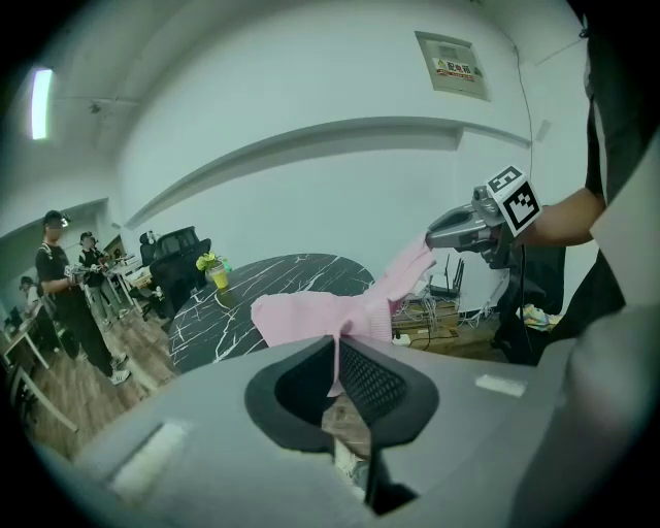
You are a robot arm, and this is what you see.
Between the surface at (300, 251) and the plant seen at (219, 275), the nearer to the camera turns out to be the plant seen at (219, 275).
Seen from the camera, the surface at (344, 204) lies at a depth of 103.6 centimeters.
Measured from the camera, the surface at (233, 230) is 126.6 centimeters away.
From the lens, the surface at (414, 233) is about 102.6 centimeters away.
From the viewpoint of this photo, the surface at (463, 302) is 104.9 centimeters away.
